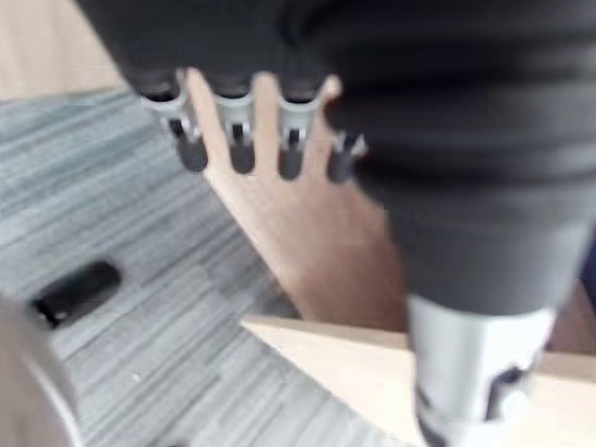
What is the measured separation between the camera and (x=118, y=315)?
517 millimetres

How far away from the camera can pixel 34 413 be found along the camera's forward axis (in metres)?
0.14

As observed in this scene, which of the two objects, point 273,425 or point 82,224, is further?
point 273,425

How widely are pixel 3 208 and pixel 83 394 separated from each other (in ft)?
0.97

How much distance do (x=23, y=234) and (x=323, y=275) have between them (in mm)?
509

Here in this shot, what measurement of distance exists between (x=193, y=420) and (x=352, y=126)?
0.64 m

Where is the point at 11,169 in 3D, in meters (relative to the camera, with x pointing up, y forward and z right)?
(0.079, 0.475, -0.423)

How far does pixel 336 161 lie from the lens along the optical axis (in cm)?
13.6

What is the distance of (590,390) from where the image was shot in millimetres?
150

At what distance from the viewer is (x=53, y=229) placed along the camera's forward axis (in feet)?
1.61

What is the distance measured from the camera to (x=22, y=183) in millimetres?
479

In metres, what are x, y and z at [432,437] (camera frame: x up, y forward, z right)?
(-0.046, 0.070, 0.029)

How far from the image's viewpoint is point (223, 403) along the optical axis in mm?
583

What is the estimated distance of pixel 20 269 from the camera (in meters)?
0.46

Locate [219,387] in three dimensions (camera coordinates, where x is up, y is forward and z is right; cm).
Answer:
(-29.9, 58.4, -14.4)

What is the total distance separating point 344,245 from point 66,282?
19.98 inches

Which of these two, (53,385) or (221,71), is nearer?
(221,71)

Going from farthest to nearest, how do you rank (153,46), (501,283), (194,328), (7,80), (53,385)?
(194,328), (7,80), (53,385), (153,46), (501,283)

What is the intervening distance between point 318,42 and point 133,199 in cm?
58.5

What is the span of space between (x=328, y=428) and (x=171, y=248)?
0.51 metres

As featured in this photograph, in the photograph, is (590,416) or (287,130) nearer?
(287,130)

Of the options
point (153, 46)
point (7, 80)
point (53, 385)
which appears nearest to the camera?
point (153, 46)

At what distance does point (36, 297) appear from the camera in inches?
18.20
